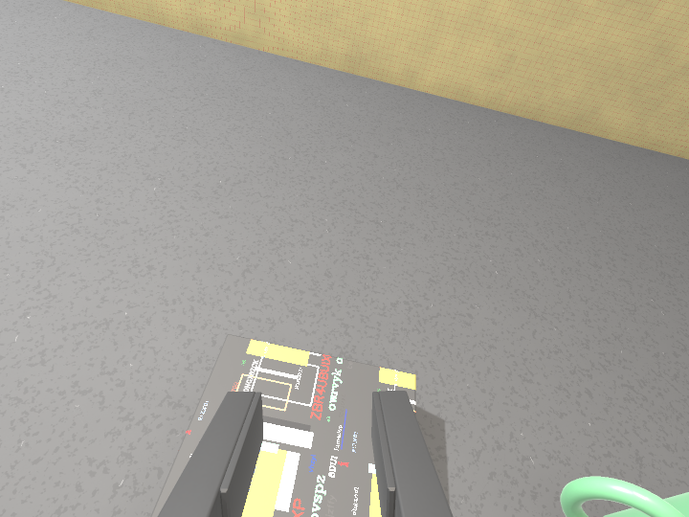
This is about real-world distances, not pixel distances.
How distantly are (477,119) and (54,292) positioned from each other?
2.065 feet

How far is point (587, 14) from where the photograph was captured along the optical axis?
56.1 cm

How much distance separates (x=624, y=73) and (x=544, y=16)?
16.8 centimetres

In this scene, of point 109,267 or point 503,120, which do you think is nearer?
point 109,267

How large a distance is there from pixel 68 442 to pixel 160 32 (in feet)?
2.23

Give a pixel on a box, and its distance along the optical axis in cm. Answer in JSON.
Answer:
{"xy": [300, 428], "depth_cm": 20.0}

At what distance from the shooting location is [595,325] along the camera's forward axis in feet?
1.13

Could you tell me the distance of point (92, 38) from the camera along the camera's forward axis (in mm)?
574

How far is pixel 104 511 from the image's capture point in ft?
0.62

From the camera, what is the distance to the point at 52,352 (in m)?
0.24

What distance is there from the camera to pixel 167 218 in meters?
0.34

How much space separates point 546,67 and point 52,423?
0.77m

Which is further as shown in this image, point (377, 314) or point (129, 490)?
point (377, 314)

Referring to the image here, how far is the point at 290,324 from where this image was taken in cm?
28.6

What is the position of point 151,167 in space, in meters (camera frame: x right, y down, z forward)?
(-0.201, -0.095, 0.386)

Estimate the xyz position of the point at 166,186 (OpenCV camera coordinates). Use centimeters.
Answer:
(-17.8, -7.2, 36.9)

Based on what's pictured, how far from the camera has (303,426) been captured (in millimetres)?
201

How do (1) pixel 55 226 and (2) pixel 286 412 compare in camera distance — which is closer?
(2) pixel 286 412
